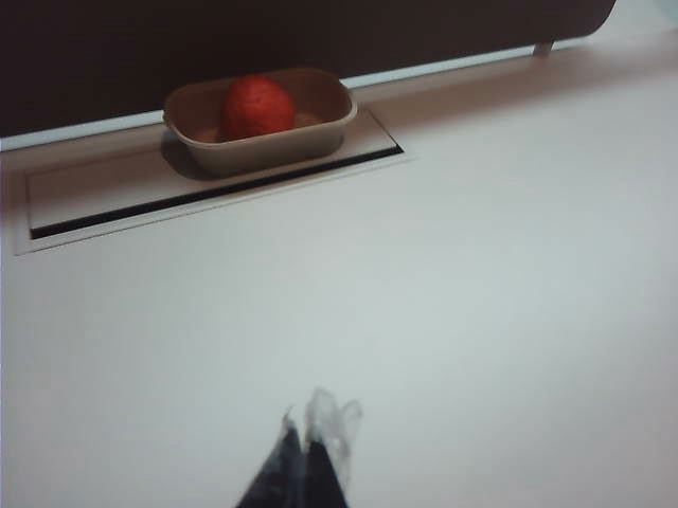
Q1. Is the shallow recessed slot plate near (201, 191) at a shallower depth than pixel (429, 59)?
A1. Yes

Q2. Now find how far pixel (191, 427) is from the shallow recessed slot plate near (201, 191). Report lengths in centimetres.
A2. 23.7 centimetres

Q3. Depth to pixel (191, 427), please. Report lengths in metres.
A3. 0.318 metres

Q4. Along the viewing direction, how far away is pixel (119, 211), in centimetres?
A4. 44.5 centimetres

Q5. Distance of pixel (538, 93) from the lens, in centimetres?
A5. 64.4 centimetres

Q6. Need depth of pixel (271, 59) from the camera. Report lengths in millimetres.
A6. 528 millimetres

